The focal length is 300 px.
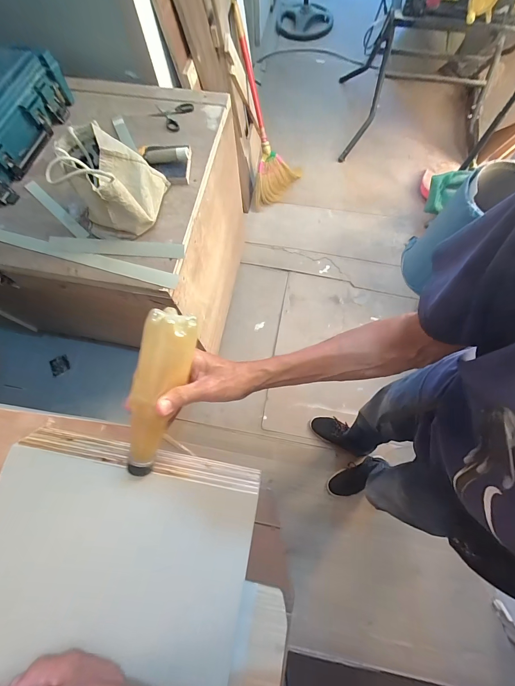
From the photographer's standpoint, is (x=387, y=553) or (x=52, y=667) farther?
(x=387, y=553)

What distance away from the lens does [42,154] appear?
0.82 meters

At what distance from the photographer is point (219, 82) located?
116.1 centimetres

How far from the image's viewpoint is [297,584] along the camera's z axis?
3.944 feet

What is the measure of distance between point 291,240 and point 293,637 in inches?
71.24

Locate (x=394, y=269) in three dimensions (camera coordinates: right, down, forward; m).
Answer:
(0.752, -0.398, 1.630)

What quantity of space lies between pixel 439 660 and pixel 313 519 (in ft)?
2.23

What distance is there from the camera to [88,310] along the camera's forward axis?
972 mm

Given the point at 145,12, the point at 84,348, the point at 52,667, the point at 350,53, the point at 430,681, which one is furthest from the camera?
the point at 350,53

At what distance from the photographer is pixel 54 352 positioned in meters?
1.55

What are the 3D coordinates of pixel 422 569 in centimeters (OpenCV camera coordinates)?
(69.8, 96.1, 124.0)

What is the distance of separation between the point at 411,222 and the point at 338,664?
208.1 cm

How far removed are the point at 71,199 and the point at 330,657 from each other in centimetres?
179.7

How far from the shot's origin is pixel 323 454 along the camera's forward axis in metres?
1.35

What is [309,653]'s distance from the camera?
1.13 meters

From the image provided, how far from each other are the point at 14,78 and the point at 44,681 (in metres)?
1.14

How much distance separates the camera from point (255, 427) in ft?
4.51

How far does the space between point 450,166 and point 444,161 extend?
5.1 centimetres

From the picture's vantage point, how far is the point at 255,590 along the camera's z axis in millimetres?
349

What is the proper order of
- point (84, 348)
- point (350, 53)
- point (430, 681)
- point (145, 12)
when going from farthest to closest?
1. point (350, 53)
2. point (84, 348)
3. point (430, 681)
4. point (145, 12)

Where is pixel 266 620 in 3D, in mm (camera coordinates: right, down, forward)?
(11, 323, 341)

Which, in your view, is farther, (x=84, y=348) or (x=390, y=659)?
(x=84, y=348)

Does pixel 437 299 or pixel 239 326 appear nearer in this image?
pixel 437 299
